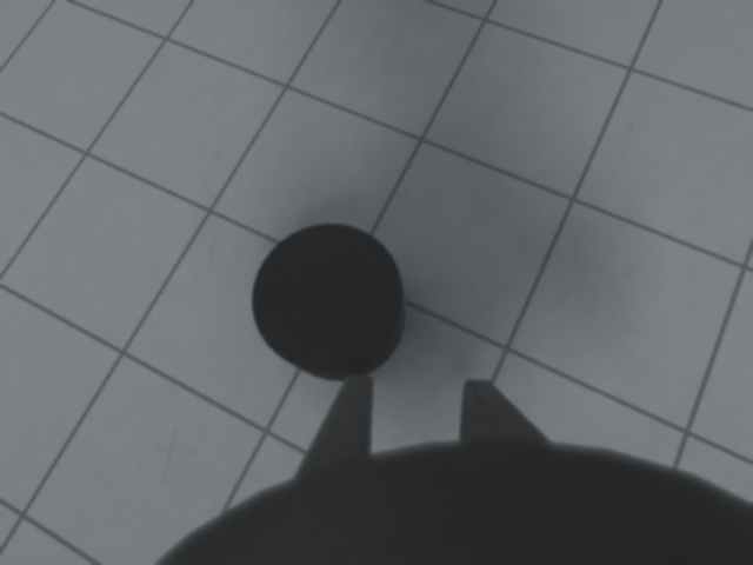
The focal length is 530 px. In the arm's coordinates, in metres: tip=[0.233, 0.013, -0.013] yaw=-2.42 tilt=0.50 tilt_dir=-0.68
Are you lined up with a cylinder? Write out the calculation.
Cylinder: at (330, 301)
Going straight down, the gripper lands at: (417, 416)
Offset right in the image ≈ -0.021 m
Offset up in the image ≈ 0.025 m
Image right, in the arm's axes = (cos(yaw), sin(yaw)) = (cos(-2.42), sin(-2.42)) = (-0.751, -0.661)
Image up, in the arm's axes = (-sin(yaw), cos(yaw)) = (0.661, -0.751)
Move = offset right × image right + offset up × image up = -0.021 × (-0.751, -0.661) + 0.025 × (0.661, -0.751) = (0.032, -0.005) m
New position = tip + move = (0.233, 0.013) + (0.032, -0.005) = (0.265, 0.008) m
Length of the move = √(0.032² + (-0.005)²) = 0.032 m
Lined up (within 0.02 m)? 0.032 ≥ 0.02, so no
